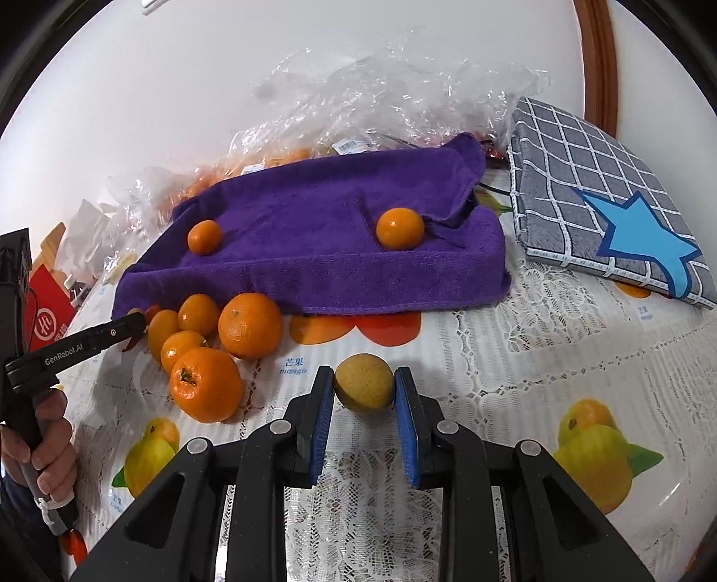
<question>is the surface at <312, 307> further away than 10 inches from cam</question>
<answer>no</answer>
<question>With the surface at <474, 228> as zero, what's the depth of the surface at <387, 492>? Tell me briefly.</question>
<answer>Looks like -2.6 inches.</answer>
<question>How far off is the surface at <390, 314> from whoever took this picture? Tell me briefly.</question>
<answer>6.5 inches, roughly.</answer>
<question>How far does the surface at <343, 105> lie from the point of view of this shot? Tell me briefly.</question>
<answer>Looks like 13.1 inches.</answer>
